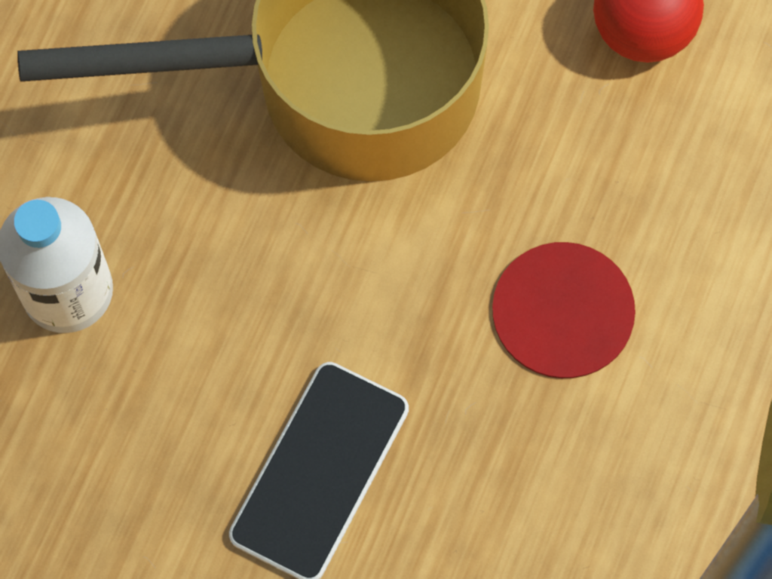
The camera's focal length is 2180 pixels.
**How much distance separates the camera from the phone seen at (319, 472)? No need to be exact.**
about 1.5 m

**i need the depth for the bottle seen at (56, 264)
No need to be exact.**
about 1.5 m

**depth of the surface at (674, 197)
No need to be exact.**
about 1.6 m

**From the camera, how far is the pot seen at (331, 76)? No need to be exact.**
about 1.7 m

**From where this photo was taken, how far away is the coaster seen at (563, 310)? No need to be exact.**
about 1.6 m

